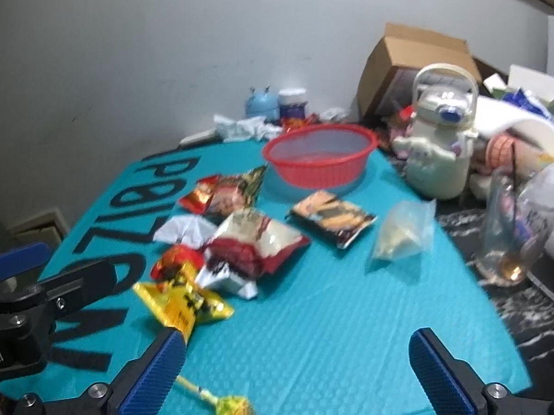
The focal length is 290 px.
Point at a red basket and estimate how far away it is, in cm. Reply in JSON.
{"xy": [307, 153], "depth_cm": 51.0}
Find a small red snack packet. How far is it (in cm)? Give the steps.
Position in the image: (256, 243)
Endpoints: (240, 272), (272, 219)
Size in pixels = sqrt((272 - 240)^2 + (272 - 219)^2) = 62 px
Real size ≈ 6.2 cm
Distance from the camera = focal length * real size / size in pixels = 290 * 6.2 / 62 = 29.0 cm
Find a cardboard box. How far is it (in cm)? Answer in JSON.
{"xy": [403, 50], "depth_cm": 45.7}
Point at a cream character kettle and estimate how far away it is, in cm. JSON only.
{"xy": [437, 147], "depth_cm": 33.0}
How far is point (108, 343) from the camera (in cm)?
24.4
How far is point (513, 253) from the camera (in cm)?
23.3
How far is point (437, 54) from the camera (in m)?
0.463
